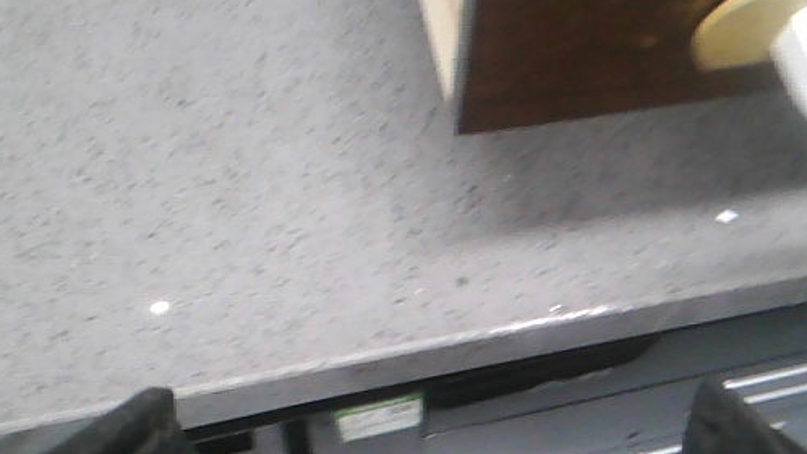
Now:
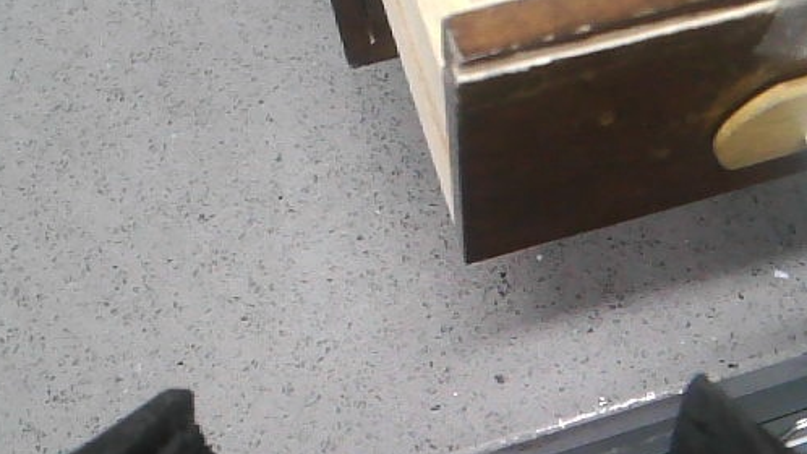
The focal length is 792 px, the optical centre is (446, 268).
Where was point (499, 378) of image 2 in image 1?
[462, 280]
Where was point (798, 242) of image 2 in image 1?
[742, 191]
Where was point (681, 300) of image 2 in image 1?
[634, 228]
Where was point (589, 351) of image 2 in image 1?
[547, 265]
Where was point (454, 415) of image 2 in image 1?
[416, 309]
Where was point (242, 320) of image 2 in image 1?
[216, 202]
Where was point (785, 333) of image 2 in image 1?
[726, 266]
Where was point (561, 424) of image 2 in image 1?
[516, 326]
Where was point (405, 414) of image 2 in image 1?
[368, 305]
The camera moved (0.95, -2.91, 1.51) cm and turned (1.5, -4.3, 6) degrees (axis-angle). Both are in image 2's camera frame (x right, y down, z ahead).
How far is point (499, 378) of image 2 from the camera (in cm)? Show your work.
Same point in image 1: (462, 280)
Lens distortion: small
Corrected for the turn = (462, 280) rotated by (-1.5, 4.3, -6) degrees = (524, 296)
Shift in y = 296 - 378 = -82 px
Pixels from centre = 296 - 268 = 28 px
Depth = (focal length * move down - pixels from centre * move ahead) / shift = (792 * (-2.91) - 28 * 1.51) / (-82) = (-2304.72 - 42.28) / (-82) = -2347 / (-82) = 28.6 cm
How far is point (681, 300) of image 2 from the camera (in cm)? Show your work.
Same point in image 1: (634, 228)
Lens distortion: small
Corrected for the turn = (634, 228) rotated by (-1.5, 4.3, -6) degrees = (693, 225)
Shift in y = 225 - 300 = -75 px
Pixels from centre = 225 - 268 = -43 px
Depth = (focal length * move down - pixels from centre * move ahead) / shift = (792 * (-2.91) - (-43) * 1.51) / (-75) = (-2304.72 - (-64.93)) / (-75) = -2239.79 / (-75) = 29.9 cm
